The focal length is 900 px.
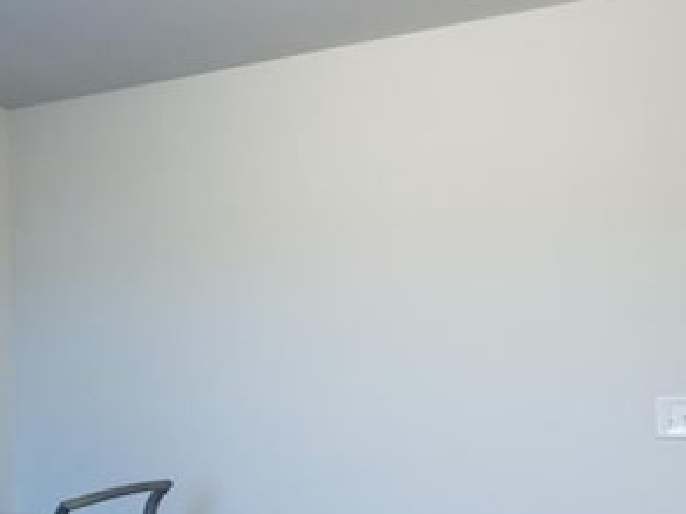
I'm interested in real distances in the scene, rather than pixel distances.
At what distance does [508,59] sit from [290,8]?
70 centimetres

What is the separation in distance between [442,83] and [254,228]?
32.6 inches

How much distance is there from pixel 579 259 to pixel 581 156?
0.31 m

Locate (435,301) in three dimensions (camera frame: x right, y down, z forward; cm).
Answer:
(30, 14, 284)

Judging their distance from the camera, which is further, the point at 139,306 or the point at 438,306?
the point at 139,306

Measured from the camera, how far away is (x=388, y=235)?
9.68ft

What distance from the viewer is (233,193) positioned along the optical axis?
3.26m

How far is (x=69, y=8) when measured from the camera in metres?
3.03

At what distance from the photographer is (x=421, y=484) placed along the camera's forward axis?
2.80 meters

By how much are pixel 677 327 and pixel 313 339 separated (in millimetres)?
1189

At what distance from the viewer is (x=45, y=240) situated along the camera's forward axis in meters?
3.67

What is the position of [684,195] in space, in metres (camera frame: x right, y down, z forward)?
(0.96, -0.17, 2.51)

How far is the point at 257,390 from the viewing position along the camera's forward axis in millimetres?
3134

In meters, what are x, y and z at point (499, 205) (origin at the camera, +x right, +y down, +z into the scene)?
(0.48, -0.16, 2.78)

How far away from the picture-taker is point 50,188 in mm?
3687

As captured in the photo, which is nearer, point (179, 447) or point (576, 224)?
point (576, 224)

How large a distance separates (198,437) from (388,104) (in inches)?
53.2

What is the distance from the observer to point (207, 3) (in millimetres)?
2922

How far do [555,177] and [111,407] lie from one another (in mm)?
1874

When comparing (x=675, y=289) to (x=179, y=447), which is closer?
(x=675, y=289)

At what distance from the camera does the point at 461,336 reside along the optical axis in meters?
2.79
